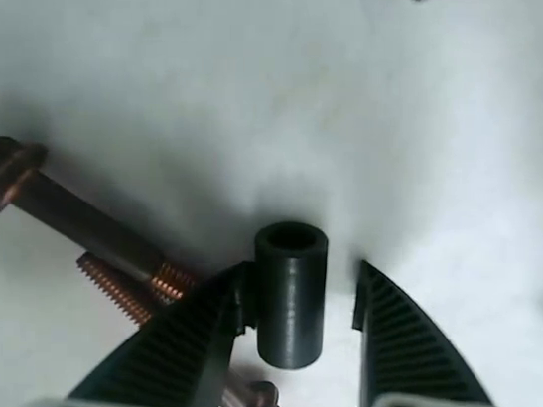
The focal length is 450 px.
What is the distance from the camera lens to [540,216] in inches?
3.82

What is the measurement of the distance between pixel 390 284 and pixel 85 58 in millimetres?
80

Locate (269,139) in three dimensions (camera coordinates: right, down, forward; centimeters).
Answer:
(0.0, -1.3, 9.4)

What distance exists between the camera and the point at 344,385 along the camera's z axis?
123 millimetres

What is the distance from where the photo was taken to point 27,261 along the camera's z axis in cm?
11.3

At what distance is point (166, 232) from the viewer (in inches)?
4.18

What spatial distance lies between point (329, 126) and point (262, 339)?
0.06 m

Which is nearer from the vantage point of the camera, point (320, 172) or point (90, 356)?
point (320, 172)

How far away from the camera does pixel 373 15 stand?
83 millimetres

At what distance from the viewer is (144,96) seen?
93 millimetres

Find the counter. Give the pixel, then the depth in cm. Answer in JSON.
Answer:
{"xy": [435, 126], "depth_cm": 9.1}

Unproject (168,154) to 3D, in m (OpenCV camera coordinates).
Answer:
(-0.022, -0.011, 0.098)

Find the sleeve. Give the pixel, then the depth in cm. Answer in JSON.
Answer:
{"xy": [292, 296], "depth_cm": 10.2}

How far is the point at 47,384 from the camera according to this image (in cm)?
13.1

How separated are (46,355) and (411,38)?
0.403 feet

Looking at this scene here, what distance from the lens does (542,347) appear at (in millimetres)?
113

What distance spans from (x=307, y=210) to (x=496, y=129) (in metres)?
0.04

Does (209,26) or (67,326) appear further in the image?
(67,326)
